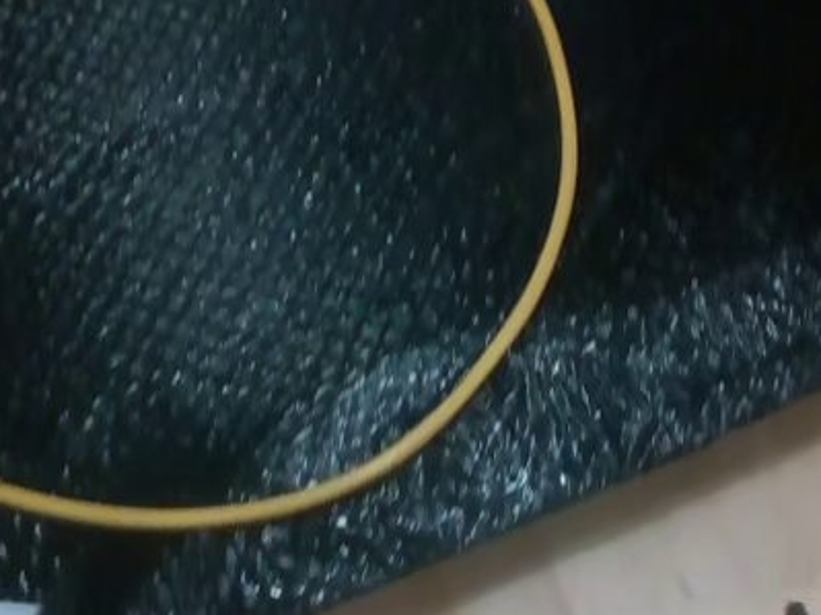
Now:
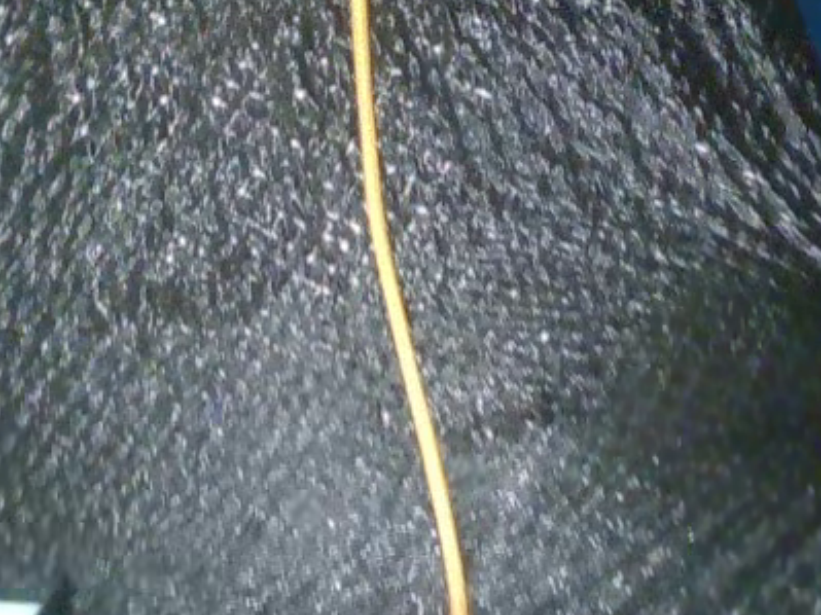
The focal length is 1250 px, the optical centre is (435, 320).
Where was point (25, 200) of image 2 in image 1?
out of view
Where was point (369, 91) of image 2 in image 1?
out of view
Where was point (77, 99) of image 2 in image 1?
out of view
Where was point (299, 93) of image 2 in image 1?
out of view
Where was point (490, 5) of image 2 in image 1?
out of view
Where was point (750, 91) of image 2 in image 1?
out of view
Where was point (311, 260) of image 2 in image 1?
out of view
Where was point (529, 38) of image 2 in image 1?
out of view
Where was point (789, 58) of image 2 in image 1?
out of view
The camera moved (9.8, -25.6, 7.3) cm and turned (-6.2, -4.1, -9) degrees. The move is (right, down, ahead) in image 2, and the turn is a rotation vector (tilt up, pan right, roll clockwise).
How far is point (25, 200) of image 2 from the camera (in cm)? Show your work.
Match in image 1: out of view, so can't triangulate
Depth by eye ≈ 46.6 cm
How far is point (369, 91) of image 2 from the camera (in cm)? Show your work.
Match in image 1: out of view, so can't triangulate
Depth by eye ≈ 47.6 cm
